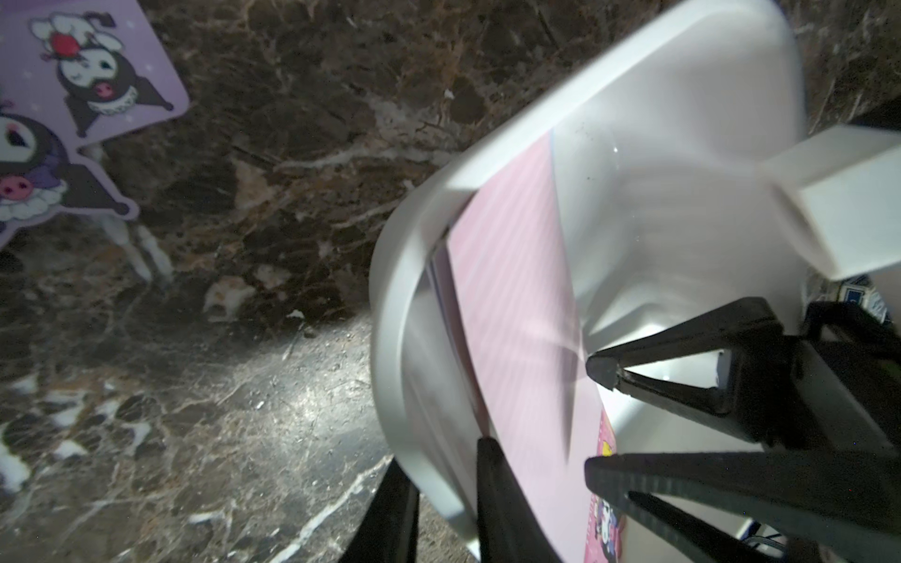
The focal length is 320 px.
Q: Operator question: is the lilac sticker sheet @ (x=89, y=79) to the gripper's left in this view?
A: Yes.
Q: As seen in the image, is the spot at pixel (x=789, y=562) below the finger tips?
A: Yes.
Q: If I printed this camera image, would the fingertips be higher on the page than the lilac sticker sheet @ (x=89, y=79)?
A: No.
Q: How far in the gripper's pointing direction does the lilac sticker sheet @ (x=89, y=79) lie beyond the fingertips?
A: Approx. 1.4 inches.
